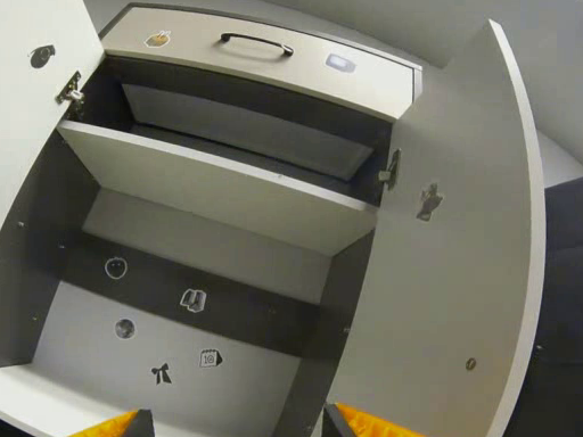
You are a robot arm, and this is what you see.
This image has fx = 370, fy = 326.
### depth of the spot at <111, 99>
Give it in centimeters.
~57.4 cm.

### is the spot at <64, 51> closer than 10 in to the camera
No.

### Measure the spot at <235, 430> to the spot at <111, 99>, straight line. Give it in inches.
~29.6 in.

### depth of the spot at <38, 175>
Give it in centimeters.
~43.3 cm.

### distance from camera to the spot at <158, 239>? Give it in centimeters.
~66.5 cm.

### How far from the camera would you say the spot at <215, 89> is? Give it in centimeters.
~54.5 cm.

